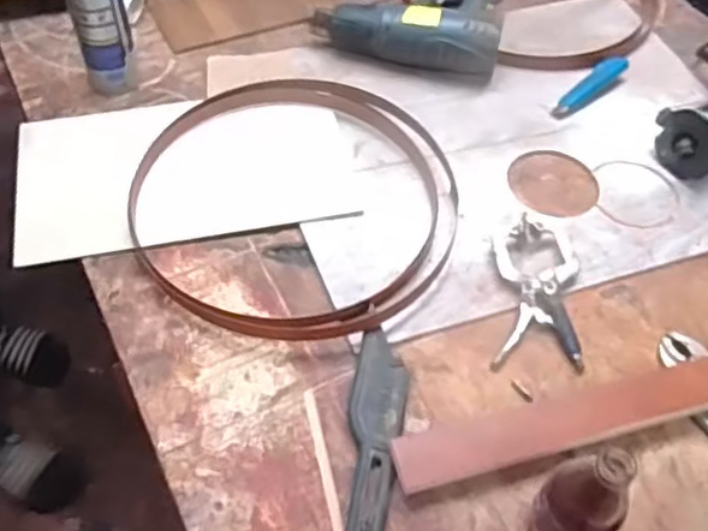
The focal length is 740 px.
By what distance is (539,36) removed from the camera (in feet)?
3.516

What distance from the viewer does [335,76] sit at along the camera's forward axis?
3.255 ft

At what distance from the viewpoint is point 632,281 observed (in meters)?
0.822

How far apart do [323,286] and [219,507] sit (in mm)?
254

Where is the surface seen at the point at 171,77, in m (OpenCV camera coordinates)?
(-0.244, -0.252, 0.985)

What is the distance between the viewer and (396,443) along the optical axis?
2.180 ft

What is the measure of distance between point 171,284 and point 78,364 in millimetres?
967

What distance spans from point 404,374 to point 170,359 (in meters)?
0.234

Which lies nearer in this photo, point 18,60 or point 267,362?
point 267,362

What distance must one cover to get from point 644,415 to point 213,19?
0.785 m

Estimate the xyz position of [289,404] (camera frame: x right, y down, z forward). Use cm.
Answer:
(-6.3, 13.4, 70.9)

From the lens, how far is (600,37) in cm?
106.8

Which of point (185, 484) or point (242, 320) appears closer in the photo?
point (185, 484)

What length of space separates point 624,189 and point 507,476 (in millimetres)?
412

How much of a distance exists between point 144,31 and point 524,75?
0.535m

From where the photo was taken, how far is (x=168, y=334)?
75.2 cm

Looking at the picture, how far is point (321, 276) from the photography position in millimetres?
798

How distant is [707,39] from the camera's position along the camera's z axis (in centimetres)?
110.4

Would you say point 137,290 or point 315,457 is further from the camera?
point 137,290

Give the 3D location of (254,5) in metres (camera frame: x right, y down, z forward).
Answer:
(-0.148, -0.386, 1.093)

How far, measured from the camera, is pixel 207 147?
2.923 ft

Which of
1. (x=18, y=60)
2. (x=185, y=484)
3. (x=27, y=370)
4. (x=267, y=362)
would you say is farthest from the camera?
(x=27, y=370)

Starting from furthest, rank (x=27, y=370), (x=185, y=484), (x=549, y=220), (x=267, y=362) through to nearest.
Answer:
1. (x=27, y=370)
2. (x=549, y=220)
3. (x=267, y=362)
4. (x=185, y=484)
